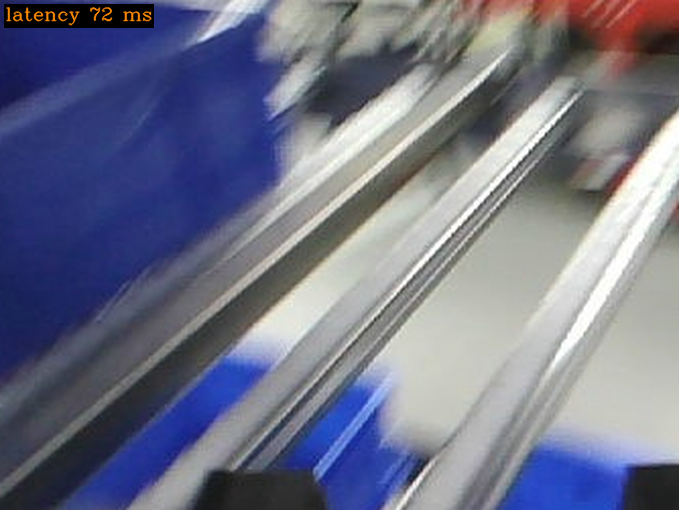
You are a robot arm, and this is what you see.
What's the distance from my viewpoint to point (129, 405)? 678 mm
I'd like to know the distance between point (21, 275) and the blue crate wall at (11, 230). 35 mm
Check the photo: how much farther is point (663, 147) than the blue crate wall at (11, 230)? 295 mm
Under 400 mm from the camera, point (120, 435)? no
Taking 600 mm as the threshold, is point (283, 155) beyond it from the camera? yes
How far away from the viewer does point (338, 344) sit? 752 mm
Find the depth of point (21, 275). 741 mm
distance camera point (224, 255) 823 mm
